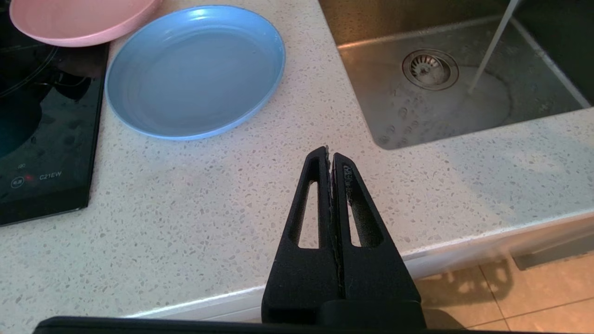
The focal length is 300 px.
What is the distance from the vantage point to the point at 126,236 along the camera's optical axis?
0.874ft

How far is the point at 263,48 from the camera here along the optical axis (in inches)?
13.89

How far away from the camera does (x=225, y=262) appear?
25.1 centimetres

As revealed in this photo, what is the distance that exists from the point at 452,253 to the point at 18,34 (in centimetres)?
58.6

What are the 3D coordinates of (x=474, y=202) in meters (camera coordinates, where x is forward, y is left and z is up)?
(0.262, -0.155, -0.029)

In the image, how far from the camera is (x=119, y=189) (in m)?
0.289

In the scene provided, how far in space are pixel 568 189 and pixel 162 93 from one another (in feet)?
1.346

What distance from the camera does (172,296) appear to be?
0.788 ft

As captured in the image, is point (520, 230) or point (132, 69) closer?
point (520, 230)

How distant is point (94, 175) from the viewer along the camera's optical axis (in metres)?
0.297

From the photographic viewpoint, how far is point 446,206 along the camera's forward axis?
262mm

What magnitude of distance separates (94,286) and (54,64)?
28.9 cm

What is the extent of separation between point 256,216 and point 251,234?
0.016m

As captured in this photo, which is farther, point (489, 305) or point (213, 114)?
point (489, 305)

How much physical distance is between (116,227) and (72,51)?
25.8cm

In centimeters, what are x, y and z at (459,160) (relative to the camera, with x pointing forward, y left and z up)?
(28.1, -15.2, 0.9)

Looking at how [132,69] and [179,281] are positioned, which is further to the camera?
[132,69]

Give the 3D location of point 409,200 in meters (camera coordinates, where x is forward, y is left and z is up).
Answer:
(0.266, -0.100, -0.028)

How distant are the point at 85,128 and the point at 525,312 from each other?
1.164 meters

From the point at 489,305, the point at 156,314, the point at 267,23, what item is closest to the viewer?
the point at 156,314

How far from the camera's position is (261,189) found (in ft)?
0.917

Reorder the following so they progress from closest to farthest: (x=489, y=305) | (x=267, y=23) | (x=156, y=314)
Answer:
(x=156, y=314)
(x=267, y=23)
(x=489, y=305)

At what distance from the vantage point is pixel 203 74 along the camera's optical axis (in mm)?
347
